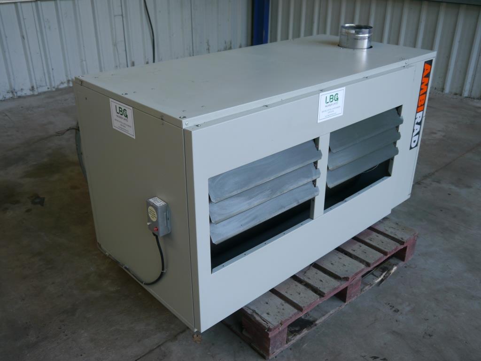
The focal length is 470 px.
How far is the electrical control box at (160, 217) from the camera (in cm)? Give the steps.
Edges: (157, 196), (159, 236)
True size ~ 13.2 cm
Apparent size = sqrt((159 - 157)**2 + (236 - 196)**2) = 40 px
Distance from the camera = focal length * true size / apparent size = 470 * 13.2 / 40 = 155.1 cm
